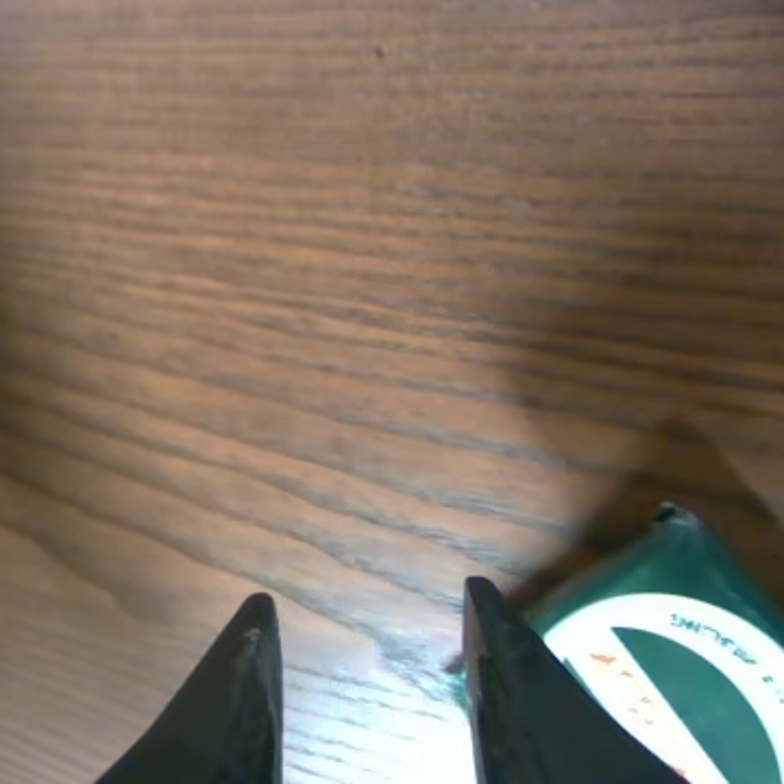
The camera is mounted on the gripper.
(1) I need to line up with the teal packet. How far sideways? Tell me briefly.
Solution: Roughly 6.1 centimeters right.
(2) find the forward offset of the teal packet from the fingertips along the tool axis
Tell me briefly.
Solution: Approximately 3.0 centimeters.
